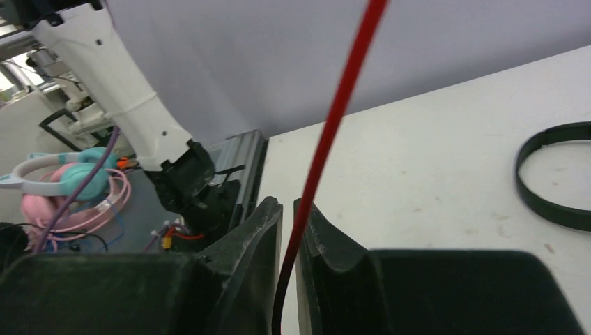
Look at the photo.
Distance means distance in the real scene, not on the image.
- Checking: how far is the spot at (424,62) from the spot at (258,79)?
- About 34.7 cm
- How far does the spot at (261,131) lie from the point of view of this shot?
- About 73.4 cm
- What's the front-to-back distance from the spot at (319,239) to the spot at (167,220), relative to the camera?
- About 47.1 cm
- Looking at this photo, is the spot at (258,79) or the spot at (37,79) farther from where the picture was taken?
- The spot at (37,79)
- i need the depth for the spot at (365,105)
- About 67.5 cm
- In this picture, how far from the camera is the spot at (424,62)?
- About 61.4 cm
